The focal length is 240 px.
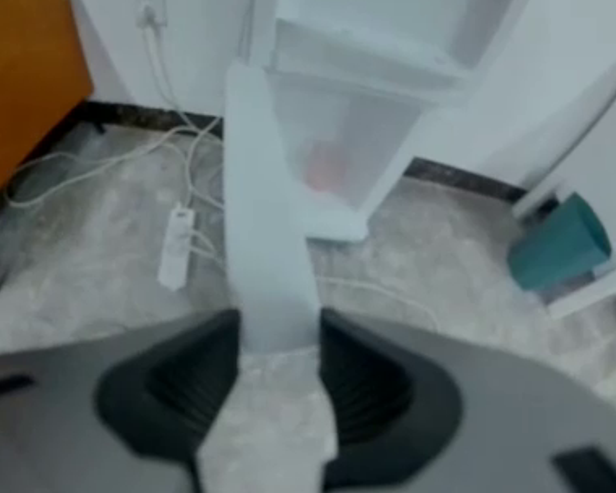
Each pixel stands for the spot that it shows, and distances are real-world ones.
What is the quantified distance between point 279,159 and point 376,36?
7.90 inches

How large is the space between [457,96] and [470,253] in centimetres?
60.3

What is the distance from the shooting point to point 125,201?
19.90 inches

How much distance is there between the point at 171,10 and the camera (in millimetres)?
310

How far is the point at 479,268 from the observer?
70.5 cm

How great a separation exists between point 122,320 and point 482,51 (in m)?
0.73

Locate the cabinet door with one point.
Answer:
(271, 190)

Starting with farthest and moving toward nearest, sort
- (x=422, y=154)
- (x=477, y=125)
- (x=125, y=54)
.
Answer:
(x=422, y=154)
(x=477, y=125)
(x=125, y=54)

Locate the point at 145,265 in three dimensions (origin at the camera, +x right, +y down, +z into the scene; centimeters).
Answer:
(-35.0, 5.4, 46.5)

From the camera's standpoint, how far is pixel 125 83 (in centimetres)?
45.6

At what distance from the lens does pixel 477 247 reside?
0.74m

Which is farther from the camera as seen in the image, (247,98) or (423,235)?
(423,235)

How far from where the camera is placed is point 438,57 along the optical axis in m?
0.21

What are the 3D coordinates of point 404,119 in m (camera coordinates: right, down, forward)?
(0.165, -0.202, 0.355)

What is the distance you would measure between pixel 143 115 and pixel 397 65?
0.73m

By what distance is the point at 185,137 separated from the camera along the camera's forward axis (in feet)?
2.05

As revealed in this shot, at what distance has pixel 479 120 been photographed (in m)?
0.57

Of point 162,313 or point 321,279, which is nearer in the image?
point 162,313
